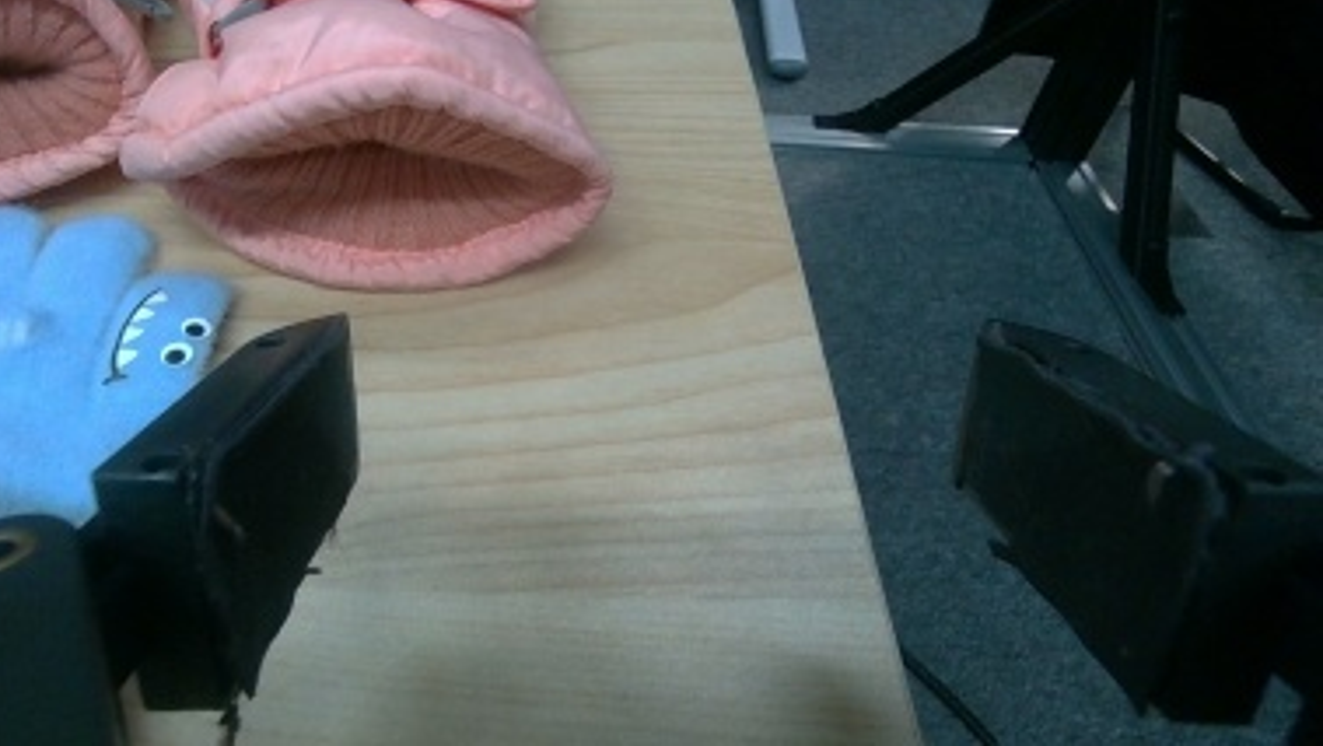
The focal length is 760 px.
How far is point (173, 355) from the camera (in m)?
0.14
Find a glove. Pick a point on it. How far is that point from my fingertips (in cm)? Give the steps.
Where the fingertips would meet: at (639, 369), depth ≈ 11.2 cm
Glove: at (362, 29), depth ≈ 14.3 cm
Ahead = object depth - fingertip depth = 14.3 - 11.2 = 3.1 cm
Right of the fingertips ≈ -5.0 cm
Down from the fingertips ≈ -6.2 cm
Straight-line distance = √(ahead² + right² + down²) = √(3.1² + (-5.0)² + (-6.2)²) = 8.5 cm
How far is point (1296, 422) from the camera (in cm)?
92.7
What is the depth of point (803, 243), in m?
1.12
